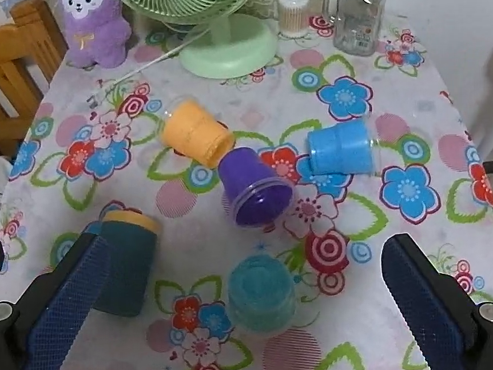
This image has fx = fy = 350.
From the camera's view, which of the two is not the leftmost: the purple cup located at 253,184 or the blue cup located at 342,149?
The blue cup
Sweeping upward from the bottom border of the picture, would the blue cup located at 342,149 be reached before the teal cup located at 261,294?
No
If a scanner read the photo column by column starting from the right, which would it reach first: the blue cup located at 342,149 or the orange cup located at 194,130?
The blue cup
